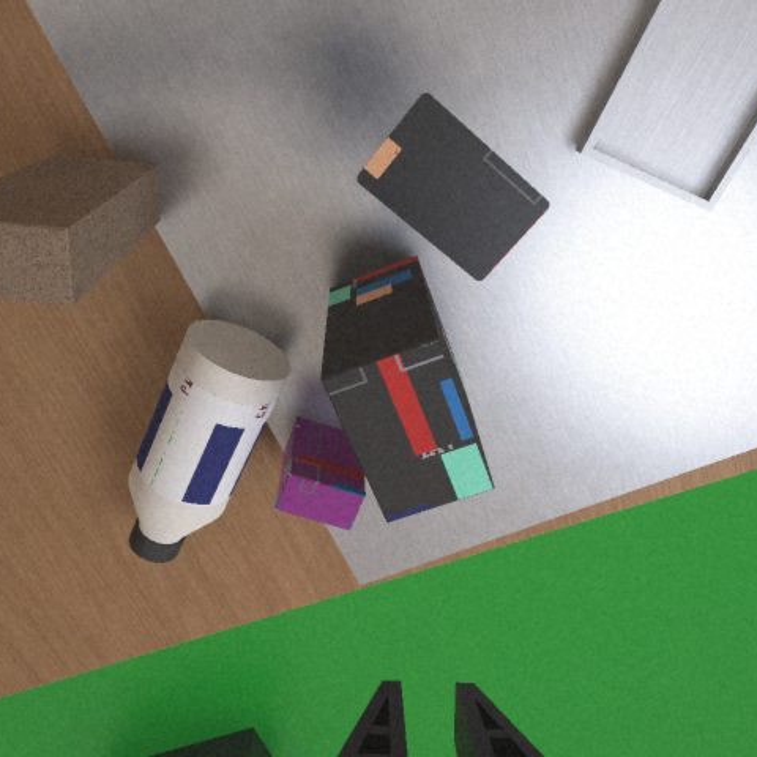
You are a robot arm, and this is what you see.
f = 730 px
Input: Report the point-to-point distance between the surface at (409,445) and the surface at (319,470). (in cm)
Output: 9.1 centimetres
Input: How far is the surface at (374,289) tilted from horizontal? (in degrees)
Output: 90 deg
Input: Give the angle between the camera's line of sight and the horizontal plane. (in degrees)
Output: 64 deg
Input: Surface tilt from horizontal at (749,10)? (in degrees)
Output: 0 deg
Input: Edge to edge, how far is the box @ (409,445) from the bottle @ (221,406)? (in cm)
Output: 3.2 centimetres
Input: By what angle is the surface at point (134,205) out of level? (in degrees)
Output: 90 deg
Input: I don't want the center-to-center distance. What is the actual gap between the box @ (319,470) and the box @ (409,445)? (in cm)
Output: 2.3 centimetres
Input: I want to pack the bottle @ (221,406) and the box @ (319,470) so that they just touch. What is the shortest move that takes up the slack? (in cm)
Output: 1.8 centimetres
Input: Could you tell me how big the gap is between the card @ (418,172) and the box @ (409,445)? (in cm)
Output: 0.9 centimetres
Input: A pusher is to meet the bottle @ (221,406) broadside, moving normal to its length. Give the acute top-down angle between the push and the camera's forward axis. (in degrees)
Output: 64 deg
